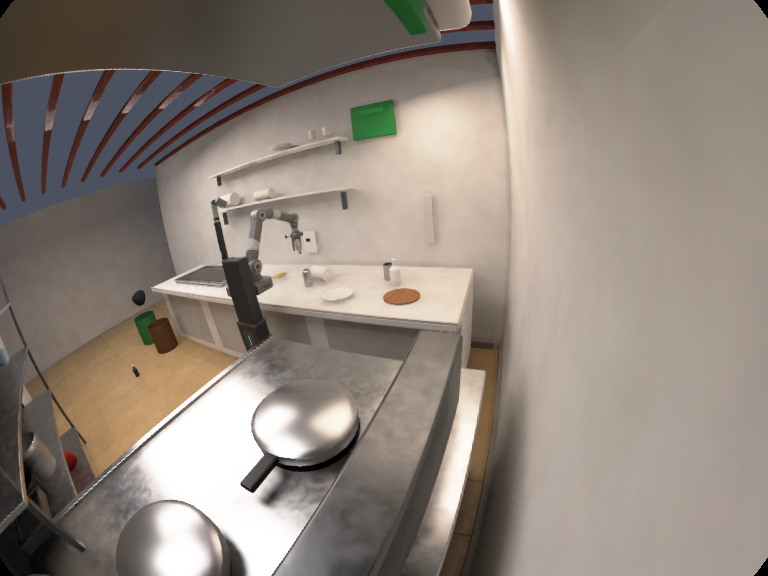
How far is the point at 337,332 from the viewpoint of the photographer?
2266 mm

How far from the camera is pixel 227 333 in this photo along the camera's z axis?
299.1cm

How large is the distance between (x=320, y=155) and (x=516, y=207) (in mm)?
2057

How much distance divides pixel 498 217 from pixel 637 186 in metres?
2.352

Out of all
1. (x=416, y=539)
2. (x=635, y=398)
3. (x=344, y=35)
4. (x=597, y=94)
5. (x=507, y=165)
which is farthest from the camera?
(x=507, y=165)

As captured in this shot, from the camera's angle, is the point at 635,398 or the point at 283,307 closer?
the point at 635,398

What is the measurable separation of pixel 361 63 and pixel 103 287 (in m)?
6.591

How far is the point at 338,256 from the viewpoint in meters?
3.121

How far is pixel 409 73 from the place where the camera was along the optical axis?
207.3 cm

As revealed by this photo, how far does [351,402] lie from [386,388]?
25.1 centimetres

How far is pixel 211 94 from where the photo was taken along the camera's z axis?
6.243ft

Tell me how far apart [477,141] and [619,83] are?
2.317 metres

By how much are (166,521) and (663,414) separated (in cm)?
113.9

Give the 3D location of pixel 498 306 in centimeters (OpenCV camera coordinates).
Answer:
(113.7, 18.4, 264.9)

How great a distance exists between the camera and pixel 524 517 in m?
0.415

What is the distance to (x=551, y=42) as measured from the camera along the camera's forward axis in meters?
0.328

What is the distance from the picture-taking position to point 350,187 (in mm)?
2639

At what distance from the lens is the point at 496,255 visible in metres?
2.472

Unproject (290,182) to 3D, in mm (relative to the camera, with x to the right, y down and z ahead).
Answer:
(-1076, -1214, 2980)

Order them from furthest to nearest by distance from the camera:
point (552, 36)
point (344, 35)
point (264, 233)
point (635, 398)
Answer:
point (264, 233) → point (344, 35) → point (552, 36) → point (635, 398)

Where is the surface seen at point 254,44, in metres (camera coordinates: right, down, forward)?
(-0.315, -0.591, 0.454)

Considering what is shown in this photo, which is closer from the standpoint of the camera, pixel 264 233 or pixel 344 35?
pixel 344 35

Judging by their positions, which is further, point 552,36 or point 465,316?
point 465,316
